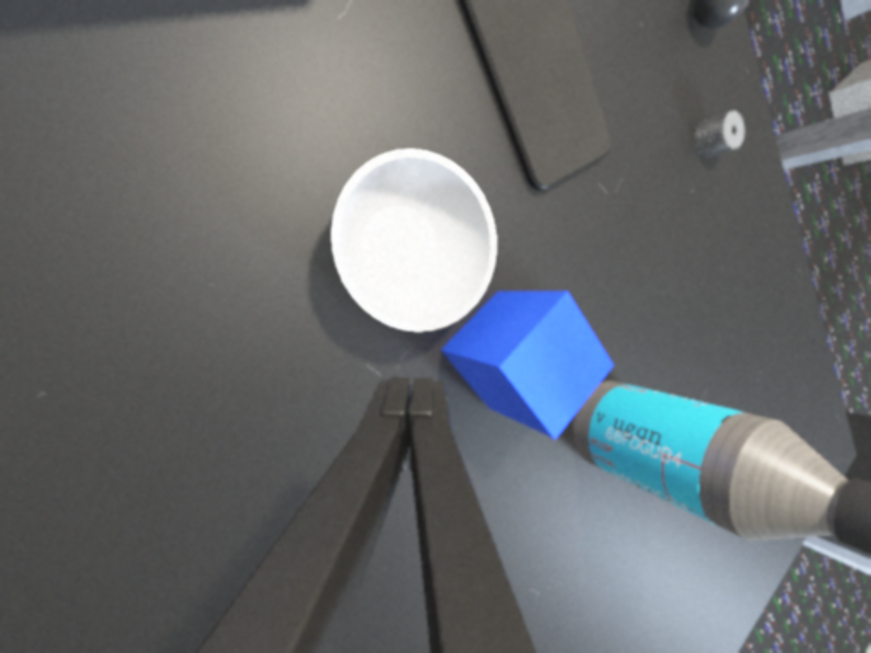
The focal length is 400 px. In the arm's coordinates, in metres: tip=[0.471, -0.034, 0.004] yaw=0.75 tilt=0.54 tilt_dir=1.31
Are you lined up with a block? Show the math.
Block: pixel (529, 357)
Spot straight below the gripper: (346, 361)
Offset right in the image ≈ 0.075 m
Offset up in the image ≈ 0.006 m
Image right, in the arm's axes = (cos(yaw), sin(yaw)) = (cos(0.75), sin(0.75)) = (0.732, 0.682)
Image up, in the arm's axes = (-sin(yaw), cos(yaw)) = (-0.682, 0.732)
Move = offset right × image right + offset up × image up = 0.075 × (0.732, 0.682) + 0.006 × (-0.682, 0.732) = (0.051, 0.056) m
New position = tip + move = (0.471, -0.034) + (0.051, 0.056) = (0.522, 0.022) m
Length of the move = √(0.051² + 0.056²) = 0.076 m
Lined up (within 0.02 m)? 0.076 ≥ 0.02, so no
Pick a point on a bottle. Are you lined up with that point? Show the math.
Bottle: pixel (722, 466)
Spot straight below the gripper: (346, 361)
Offset right in the image ≈ 0.169 m
Offset up in the image ≈ -0.049 m
Image right, in the arm's axes = (cos(yaw), sin(yaw)) = (cos(0.75), sin(0.75)) = (0.732, 0.682)
Image up, in the arm's axes = (-sin(yaw), cos(yaw)) = (-0.682, 0.732)
Move = offset right × image right + offset up × image up = 0.169 × (0.732, 0.682) + (-0.049) × (-0.682, 0.732) = (0.157, 0.079) m
New position = tip + move = (0.471, -0.034) + (0.157, 0.079) = (0.628, 0.045) m
Length of the move = √(0.157² + 0.079²) = 0.176 m
Lined up (within 0.02 m)? 0.176 ≥ 0.02, so no
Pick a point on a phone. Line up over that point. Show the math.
Phone: pixel (540, 85)
Spot straight below the gripper: (346, 361)
Offset right in the image ≈ 0.119 m
Offset up in the image ≈ 0.166 m
Image right, in the arm's axes = (cos(yaw), sin(yaw)) = (cos(0.75), sin(0.75)) = (0.732, 0.682)
Image up, in the arm's axes = (-sin(yaw), cos(yaw)) = (-0.682, 0.732)
Move = offset right × image right + offset up × image up = 0.119 × (0.732, 0.682) + 0.166 × (-0.682, 0.732) = (-0.026, 0.203) m
New position = tip + move = (0.471, -0.034) + (-0.026, 0.203) = (0.445, 0.169) m
Length of the move = √((-0.026)² + 0.203²) = 0.205 m
Lined up before the move (within 0.02 m)? 0.205 ≥ 0.02, so no
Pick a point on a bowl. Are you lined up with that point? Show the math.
Bowl: pixel (414, 240)
Spot straight below the gripper: (346, 361)
Offset right in the image ≈ 0.037 m
Offset up in the image ≈ 0.066 m
Image right, in the arm's axes = (cos(yaw), sin(yaw)) = (cos(0.75), sin(0.75)) = (0.732, 0.682)
Image up, in the arm's axes = (-sin(yaw), cos(yaw)) = (-0.682, 0.732)
Move = offset right × image right + offset up × image up = 0.037 × (0.732, 0.682) + 0.066 × (-0.682, 0.732) = (-0.018, 0.074) m
New position = tip + move = (0.471, -0.034) + (-0.018, 0.074) = (0.453, 0.040) m
Length of the move = √((-0.018)² + 0.074²) = 0.076 m
Lined up (within 0.02 m)? 0.076 ≥ 0.02, so no
